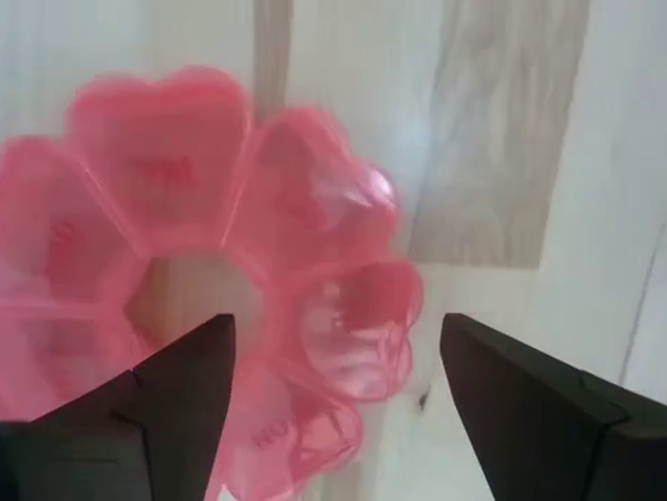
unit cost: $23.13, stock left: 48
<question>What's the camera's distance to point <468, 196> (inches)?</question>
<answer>5.9</answer>
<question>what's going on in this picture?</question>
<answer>a pink, see-through, flower-shaped plastic container with a hole in the middle sits on a pale wood-look surface, with two dark gripper fingers at the bottom of the view.</answer>
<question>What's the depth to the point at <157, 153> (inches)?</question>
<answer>4.3</answer>
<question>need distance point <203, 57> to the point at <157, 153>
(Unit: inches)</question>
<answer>1.4</answer>
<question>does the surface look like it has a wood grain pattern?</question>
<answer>yes, it does</answer>
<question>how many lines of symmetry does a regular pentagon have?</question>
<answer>a regular pentagon has five lines of symmetry.</answer>
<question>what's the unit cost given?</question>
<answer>$23.13</answer>
